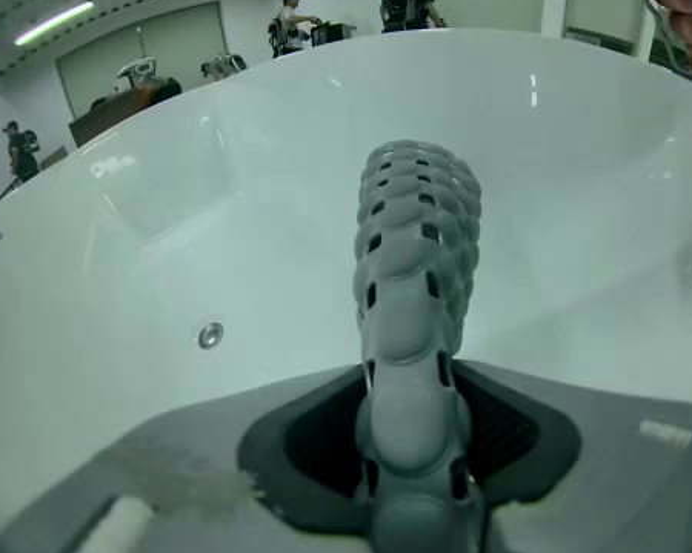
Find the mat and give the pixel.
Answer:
(417, 260)

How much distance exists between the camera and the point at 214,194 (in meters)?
0.865

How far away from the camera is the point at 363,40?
266 millimetres

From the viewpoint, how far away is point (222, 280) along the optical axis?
0.628 metres

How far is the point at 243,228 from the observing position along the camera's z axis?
2.476ft

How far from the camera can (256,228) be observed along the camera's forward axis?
0.741m

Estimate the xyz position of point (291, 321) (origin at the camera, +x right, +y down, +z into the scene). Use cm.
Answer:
(-11.9, 9.9, 51.5)

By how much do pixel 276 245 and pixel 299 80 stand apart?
0.432 metres

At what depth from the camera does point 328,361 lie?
44.6 cm

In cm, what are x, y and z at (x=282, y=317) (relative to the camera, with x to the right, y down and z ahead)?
(-14.2, 9.1, 52.5)

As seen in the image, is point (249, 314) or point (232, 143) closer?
point (249, 314)

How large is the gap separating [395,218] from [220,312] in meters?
0.568

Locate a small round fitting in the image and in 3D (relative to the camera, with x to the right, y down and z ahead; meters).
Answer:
(211, 335), at (-0.313, 0.140, 0.525)

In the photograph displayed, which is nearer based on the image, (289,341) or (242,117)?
(289,341)

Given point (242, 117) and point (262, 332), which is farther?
point (242, 117)

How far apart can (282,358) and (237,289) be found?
23.6cm

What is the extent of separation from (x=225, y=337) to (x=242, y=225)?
40.3 cm

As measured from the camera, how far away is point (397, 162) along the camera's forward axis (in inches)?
5.47

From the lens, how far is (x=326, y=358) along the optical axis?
451 millimetres
